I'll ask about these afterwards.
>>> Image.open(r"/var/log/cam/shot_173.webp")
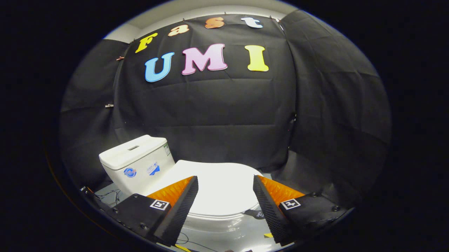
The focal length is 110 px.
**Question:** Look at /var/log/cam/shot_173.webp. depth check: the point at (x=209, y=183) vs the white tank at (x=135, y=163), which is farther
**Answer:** The point at (x=209, y=183).

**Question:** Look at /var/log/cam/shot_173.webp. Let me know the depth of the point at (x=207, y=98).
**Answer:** 847 millimeters.

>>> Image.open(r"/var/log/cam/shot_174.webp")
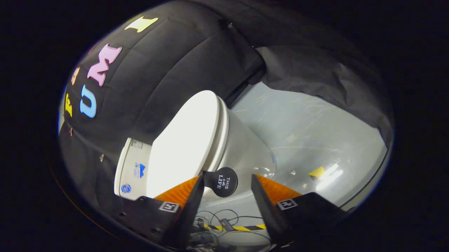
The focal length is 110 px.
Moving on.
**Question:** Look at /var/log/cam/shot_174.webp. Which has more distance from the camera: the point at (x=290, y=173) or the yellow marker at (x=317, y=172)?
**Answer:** The point at (x=290, y=173).

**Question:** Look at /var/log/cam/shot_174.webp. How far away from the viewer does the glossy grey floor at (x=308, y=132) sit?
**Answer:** 437 millimeters.

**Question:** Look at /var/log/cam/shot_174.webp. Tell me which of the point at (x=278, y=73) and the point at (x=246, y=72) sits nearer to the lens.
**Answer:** The point at (x=278, y=73).

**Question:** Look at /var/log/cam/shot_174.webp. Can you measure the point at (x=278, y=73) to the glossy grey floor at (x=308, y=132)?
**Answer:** 508 millimeters.

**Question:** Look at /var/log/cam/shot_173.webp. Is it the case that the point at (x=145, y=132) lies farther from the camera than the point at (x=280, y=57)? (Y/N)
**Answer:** Y.

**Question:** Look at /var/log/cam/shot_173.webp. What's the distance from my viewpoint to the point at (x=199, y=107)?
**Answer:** 869 millimeters.

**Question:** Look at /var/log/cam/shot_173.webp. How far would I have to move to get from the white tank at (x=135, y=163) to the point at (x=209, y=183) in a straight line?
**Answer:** 351 millimeters.

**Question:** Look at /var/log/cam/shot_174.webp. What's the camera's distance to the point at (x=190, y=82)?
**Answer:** 703 millimeters.

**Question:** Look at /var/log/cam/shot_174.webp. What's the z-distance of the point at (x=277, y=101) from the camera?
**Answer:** 646 millimeters.

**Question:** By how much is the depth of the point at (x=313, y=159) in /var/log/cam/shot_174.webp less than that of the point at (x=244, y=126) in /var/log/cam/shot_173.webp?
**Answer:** 534 millimeters.

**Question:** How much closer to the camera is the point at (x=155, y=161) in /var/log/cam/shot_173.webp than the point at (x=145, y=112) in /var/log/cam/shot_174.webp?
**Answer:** 255 millimeters.

